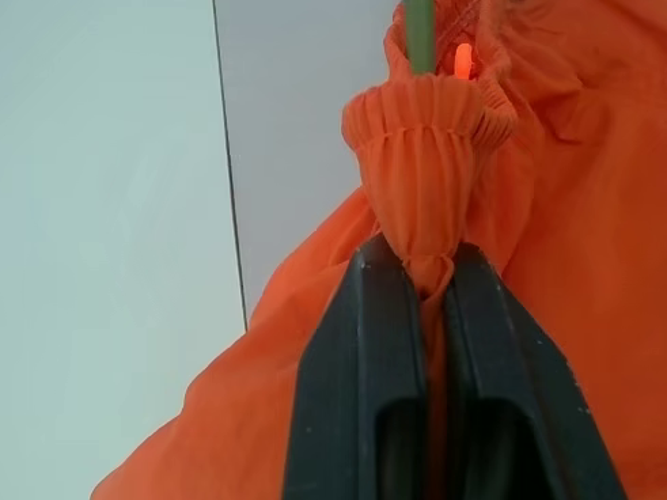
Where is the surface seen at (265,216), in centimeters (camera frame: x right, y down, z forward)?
(-3.9, -2.0, 31.0)

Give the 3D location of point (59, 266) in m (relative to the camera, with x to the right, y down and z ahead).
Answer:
(-0.186, 0.011, 0.370)

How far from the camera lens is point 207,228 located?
1.067 feet

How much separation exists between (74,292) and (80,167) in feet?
0.314

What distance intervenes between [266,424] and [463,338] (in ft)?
0.126

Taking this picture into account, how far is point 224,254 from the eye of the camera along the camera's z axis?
314mm

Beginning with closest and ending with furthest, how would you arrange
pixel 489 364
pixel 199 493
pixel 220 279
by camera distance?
pixel 489 364 → pixel 199 493 → pixel 220 279

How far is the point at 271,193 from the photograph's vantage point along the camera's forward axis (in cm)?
31.3

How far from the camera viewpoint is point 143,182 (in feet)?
1.182

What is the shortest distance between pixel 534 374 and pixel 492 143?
0.126ft

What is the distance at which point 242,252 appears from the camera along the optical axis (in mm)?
309

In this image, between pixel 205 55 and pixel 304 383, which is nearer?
pixel 304 383

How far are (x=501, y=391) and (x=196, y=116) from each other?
333 millimetres

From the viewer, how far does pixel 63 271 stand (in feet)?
1.204

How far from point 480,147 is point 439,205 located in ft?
0.045

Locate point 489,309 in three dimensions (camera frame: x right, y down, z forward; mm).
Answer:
(21, 8, 70)

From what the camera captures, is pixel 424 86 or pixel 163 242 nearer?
pixel 424 86

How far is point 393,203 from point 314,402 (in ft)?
0.101

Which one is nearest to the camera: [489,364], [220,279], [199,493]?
[489,364]

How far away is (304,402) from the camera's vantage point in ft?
0.208

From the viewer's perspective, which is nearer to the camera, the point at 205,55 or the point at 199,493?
the point at 199,493

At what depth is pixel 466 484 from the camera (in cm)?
6.8

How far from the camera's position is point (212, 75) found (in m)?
0.363
